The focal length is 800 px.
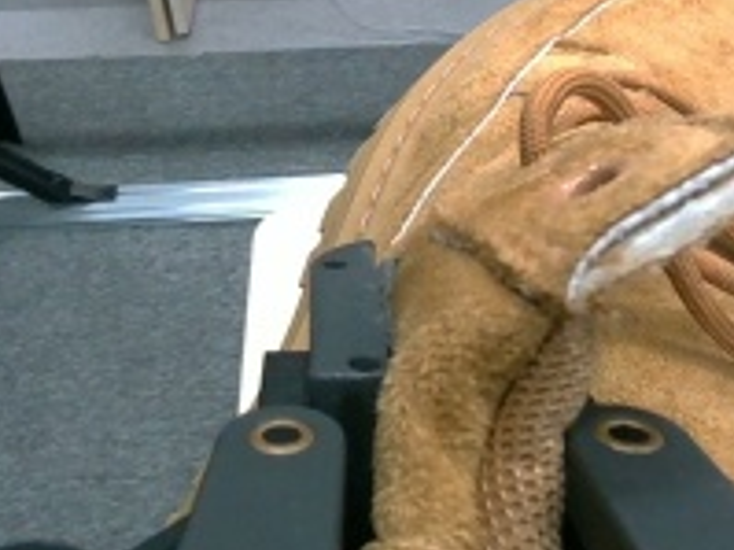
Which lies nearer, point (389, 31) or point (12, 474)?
point (12, 474)

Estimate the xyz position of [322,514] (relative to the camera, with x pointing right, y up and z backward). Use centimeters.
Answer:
(-0.4, -1.9, -6.3)

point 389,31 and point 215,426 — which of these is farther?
point 389,31

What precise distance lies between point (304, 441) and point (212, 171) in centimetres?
138.2

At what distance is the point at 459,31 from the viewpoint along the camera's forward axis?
166.5 centimetres

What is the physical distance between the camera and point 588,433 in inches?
2.97

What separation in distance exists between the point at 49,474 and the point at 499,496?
110.9 cm

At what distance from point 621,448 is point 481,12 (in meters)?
1.743

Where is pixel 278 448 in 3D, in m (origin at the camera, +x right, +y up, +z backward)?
(-0.008, -0.015, -0.072)

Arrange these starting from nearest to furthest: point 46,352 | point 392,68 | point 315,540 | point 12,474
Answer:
point 315,540, point 12,474, point 46,352, point 392,68

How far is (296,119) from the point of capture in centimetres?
149.4

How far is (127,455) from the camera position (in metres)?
1.075

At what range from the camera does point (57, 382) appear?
1149mm

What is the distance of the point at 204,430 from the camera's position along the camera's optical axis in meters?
1.099

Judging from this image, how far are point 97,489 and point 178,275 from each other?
36.1 centimetres

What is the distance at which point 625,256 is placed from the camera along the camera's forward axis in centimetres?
7.7

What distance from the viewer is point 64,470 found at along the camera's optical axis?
106.4cm

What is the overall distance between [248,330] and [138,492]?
0.693 metres

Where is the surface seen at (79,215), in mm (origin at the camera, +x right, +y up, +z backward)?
(-493, 101, -1348)

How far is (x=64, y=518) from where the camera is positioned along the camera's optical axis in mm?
1024

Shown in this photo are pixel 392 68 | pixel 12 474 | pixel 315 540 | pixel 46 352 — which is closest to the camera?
pixel 315 540

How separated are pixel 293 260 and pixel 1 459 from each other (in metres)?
0.795
